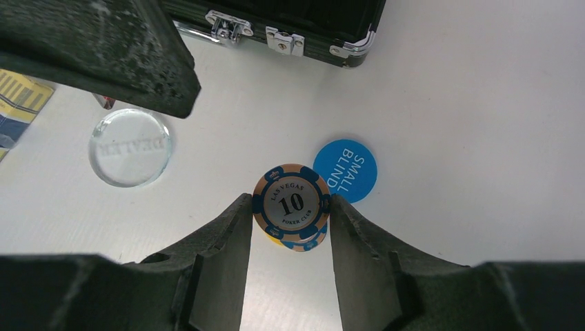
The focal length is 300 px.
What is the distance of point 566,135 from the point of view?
9.27 inches

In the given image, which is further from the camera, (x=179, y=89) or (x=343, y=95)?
(x=343, y=95)

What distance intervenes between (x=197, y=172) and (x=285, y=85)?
0.328ft

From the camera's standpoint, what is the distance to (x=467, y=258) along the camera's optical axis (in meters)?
0.228

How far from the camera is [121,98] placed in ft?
0.262

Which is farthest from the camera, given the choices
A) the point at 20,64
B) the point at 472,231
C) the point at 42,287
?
the point at 472,231

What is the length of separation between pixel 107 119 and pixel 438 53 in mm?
276

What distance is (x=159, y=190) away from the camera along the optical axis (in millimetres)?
237

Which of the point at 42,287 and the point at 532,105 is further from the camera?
the point at 532,105

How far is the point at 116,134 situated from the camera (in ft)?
0.784

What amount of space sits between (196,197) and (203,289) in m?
0.182

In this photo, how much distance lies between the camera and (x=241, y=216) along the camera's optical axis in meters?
0.109

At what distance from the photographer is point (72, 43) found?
0.232 feet

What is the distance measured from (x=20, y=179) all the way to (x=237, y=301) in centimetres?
24.8

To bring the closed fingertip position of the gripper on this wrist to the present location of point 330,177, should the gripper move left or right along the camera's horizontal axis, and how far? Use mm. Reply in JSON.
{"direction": "right", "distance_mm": 29}

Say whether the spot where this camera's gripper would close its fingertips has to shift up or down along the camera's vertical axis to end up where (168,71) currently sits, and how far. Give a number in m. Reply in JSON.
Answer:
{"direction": "up", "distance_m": 0.043}

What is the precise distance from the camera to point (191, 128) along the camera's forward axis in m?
0.241

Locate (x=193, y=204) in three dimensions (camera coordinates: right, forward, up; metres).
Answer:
(-0.080, 0.235, -0.031)

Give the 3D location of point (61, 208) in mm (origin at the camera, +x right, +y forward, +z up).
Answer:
(-187, 236, -35)

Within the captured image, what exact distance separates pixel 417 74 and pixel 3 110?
323 millimetres

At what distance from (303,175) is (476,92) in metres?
0.183

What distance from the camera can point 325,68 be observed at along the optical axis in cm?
24.4

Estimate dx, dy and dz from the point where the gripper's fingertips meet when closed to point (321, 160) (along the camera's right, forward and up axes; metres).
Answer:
(0.022, 0.082, 0.021)

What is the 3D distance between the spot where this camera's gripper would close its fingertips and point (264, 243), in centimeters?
9.6

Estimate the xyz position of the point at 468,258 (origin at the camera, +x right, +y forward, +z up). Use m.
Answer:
(0.134, 0.228, -0.072)

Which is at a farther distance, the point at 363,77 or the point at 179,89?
the point at 363,77

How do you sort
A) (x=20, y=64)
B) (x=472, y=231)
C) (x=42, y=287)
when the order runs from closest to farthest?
1. (x=42, y=287)
2. (x=20, y=64)
3. (x=472, y=231)
